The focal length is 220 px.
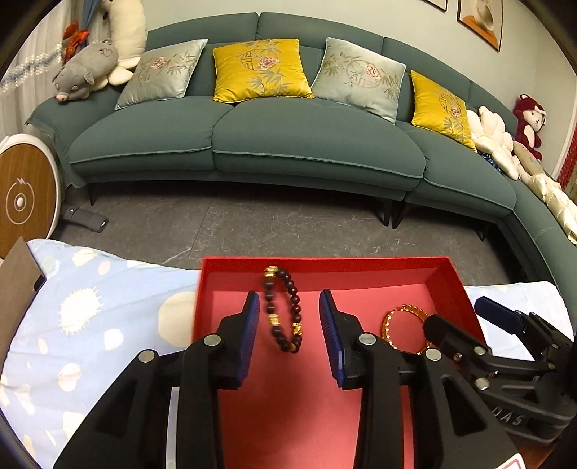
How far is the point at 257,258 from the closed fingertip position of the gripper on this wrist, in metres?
0.050

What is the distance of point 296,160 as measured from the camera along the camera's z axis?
2.001 feet

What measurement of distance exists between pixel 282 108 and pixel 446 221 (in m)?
1.008

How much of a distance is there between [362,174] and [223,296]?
1.932ft

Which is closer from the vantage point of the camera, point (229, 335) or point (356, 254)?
point (229, 335)

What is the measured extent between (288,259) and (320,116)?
66.3cm

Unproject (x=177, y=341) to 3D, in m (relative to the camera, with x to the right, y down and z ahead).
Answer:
(-0.093, 0.082, 0.157)

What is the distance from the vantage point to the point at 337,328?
0.282ft

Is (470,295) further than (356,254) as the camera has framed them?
No

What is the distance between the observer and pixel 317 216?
88.8 cm

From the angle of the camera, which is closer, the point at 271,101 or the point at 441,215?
the point at 271,101

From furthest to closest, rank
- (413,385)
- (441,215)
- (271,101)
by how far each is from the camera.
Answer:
(441,215), (271,101), (413,385)

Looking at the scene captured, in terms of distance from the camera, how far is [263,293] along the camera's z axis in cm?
19.5

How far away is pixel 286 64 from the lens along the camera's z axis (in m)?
0.743

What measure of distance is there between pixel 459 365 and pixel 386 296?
0.135m

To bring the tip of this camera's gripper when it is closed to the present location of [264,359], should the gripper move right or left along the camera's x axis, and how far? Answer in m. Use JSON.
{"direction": "left", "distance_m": 0.020}

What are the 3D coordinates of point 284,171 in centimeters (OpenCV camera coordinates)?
(-1.6, -21.0, 64.3)

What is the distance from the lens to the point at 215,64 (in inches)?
29.19

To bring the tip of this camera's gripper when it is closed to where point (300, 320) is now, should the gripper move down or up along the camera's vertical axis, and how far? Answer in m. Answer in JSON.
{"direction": "down", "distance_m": 0.032}

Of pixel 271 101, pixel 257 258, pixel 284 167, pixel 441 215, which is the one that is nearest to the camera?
pixel 257 258

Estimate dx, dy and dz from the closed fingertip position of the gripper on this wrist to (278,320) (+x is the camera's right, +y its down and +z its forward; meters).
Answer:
(-0.009, 0.031, 0.050)

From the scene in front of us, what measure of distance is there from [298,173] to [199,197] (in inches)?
18.90

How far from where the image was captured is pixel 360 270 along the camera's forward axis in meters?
0.192

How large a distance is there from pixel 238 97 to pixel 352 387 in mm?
948

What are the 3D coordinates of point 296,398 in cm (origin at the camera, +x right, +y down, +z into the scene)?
(0.6, 11.8, 14.0)

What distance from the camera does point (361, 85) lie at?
0.765m

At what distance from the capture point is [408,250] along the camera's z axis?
818 millimetres
